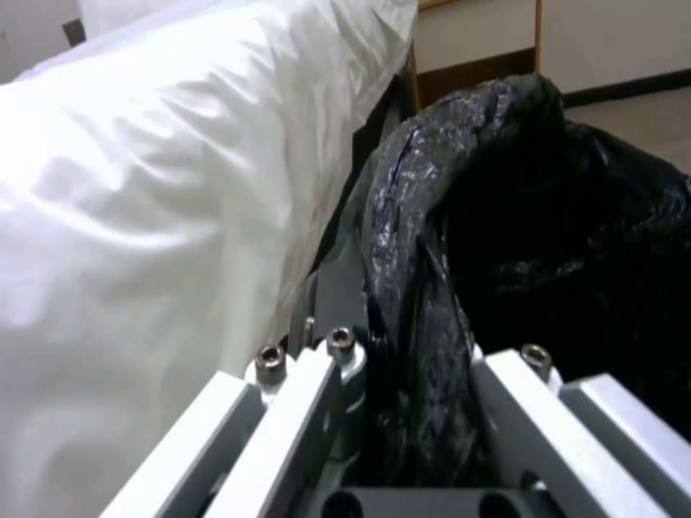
Can you tell how far point [206, 154] is from the camera? (Unit: centimeters) Tell me briefly.
Somewhere near 30.4 cm.
how far away is point [137, 227] from point [339, 419]
(Unit: centimeters) Tell me briefly.
Roughly 21.4 cm.
How much is the distance from point [80, 143] to point [501, 109]? (Unit: centimeters) Tell me briefly.
They're about 26.3 cm apart.
Can you tell how far point [80, 143] is from the camera? (Unit: centimeters) Tell me briefly.
Maybe 23.9 cm.
Could you work out the distance between point [206, 154] and point [597, 396]? (Unit: centimeters) Tell me briefly.
Approximately 30.1 cm.
Is distance camera to point [137, 227] smaller than 10 cm?
no
